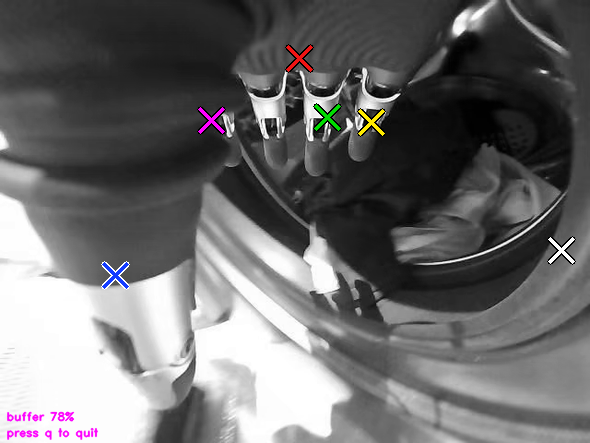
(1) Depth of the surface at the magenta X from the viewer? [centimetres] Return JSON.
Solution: {"value_cm": 6.1}
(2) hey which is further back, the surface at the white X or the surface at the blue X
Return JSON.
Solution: {"value": "surface at the white X"}
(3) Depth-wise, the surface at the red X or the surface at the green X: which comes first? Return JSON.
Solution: {"value": "surface at the red X"}
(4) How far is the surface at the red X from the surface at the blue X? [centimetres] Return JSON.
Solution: {"value_cm": 6.5}
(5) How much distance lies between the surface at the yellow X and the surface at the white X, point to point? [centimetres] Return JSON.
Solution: {"value_cm": 10.8}
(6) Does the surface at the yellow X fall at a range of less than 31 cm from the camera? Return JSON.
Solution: {"value": true}
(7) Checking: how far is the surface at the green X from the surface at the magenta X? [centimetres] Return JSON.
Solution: {"value_cm": 11.7}
